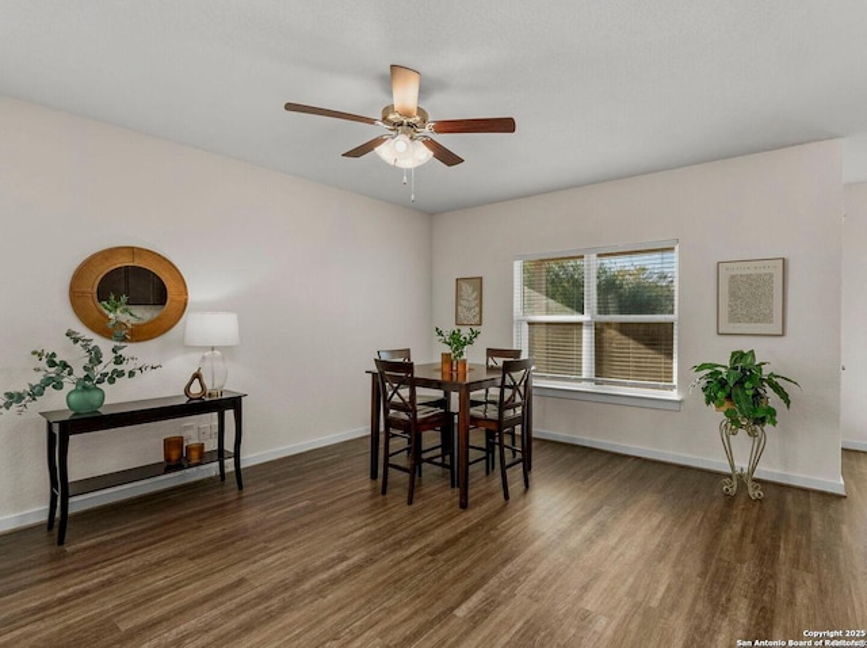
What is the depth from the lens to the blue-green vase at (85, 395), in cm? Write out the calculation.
Opposite edges: (65, 397), (105, 397)
True size parallel to the image plane ≈ 24.3 cm
Size in pixels = 105 - 65 = 40 px
Focal length ≈ 470 px
Distance = focal length * true size / size in pixels = 470 * 24.3 / 40 = 285.5 cm
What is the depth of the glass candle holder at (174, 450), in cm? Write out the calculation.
Opposite edges: (173, 435), (173, 466)
True size parallel to the image plane ≈ 21.7 cm
Size in pixels = 466 - 435 = 31 px
Distance = focal length * true size / size in pixels = 470 * 21.7 / 31 = 329.0 cm
